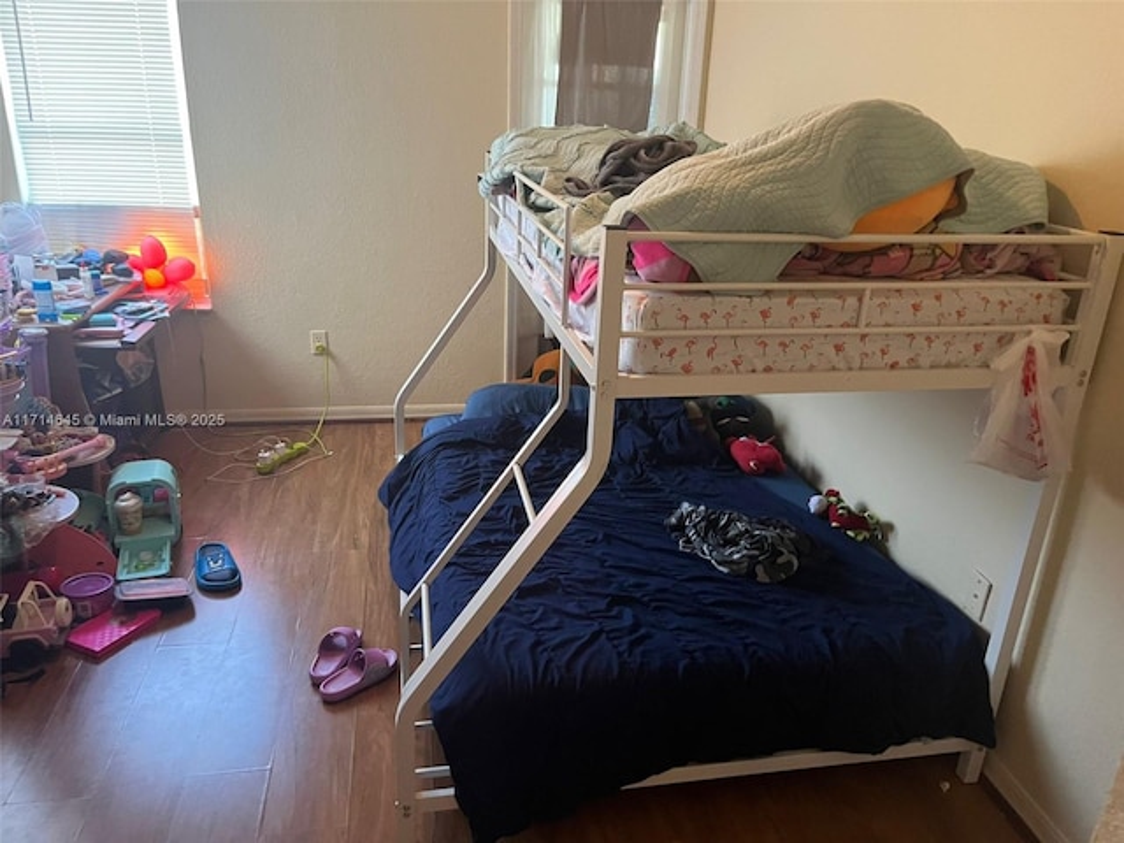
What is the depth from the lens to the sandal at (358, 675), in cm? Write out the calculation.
Edge pixels: (319, 693), (396, 652)
True size across the line of sight ≈ 21.9 cm
Size in pixels = √((396 - 319)² + (693 - 652)²) = 87 px
Focal length ≈ 860 px
Distance from the camera = focal length · true size / size in pixels = 860 · 21.9 / 87 = 216.5 cm
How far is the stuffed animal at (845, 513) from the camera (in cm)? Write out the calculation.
Edge pixels: (813, 495), (883, 539)
True size across the line of sight ≈ 22.3 cm
Size in pixels = √((883 - 813)² + (539 - 495)²) = 83 px
Distance from the camera = focal length · true size / size in pixels = 860 · 22.3 / 83 = 231.1 cm
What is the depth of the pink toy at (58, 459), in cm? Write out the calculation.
Edge pixels: (18, 471), (110, 445)
True size across the line of sight ≈ 28.3 cm
Size in pixels = √((110 - 18)² + (471 - 445)²) = 96 px
Distance from the camera = focal length · true size / size in pixels = 860 · 28.3 / 96 = 253.5 cm
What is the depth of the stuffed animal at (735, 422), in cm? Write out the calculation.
Edge pixels: (708, 420), (771, 417)
True size across the line of sight ≈ 21.9 cm
Size in pixels = √((771 - 708)² + (420 - 417)²) = 63 px
Distance from the camera = focal length · true size / size in pixels = 860 · 21.9 / 63 = 299.0 cm
